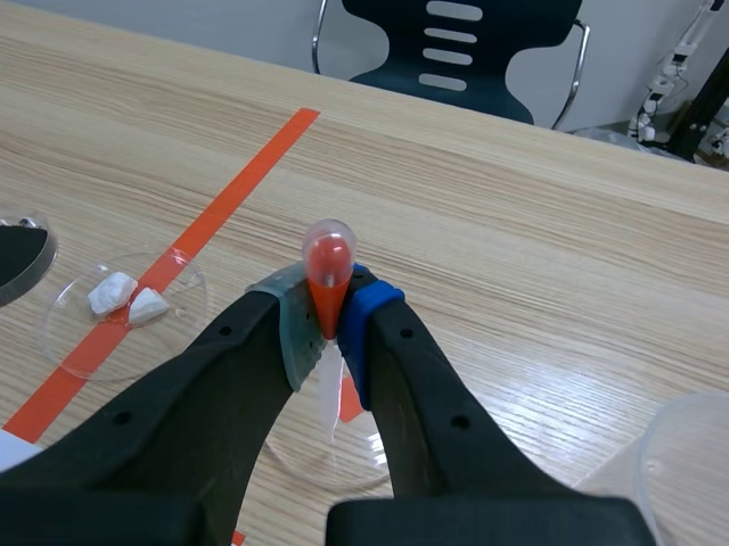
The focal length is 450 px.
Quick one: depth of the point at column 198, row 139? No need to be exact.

Roughly 37 cm.

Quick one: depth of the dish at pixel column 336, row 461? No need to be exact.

Roughly 21 cm.

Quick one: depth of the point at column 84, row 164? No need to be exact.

Roughly 34 cm.

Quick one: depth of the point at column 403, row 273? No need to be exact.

Roughly 29 cm.

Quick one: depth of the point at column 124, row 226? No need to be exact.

Roughly 30 cm.

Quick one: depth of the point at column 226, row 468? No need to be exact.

Roughly 8 cm.

